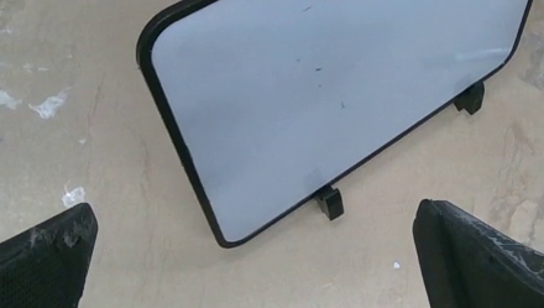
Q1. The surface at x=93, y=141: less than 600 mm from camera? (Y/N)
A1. Y

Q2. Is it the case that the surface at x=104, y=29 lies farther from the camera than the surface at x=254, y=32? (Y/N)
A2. Y

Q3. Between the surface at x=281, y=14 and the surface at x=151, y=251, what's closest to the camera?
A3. The surface at x=281, y=14

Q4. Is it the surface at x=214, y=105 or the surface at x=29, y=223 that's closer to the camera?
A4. The surface at x=214, y=105

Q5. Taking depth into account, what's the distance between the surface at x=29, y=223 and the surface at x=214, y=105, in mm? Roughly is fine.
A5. 189 mm

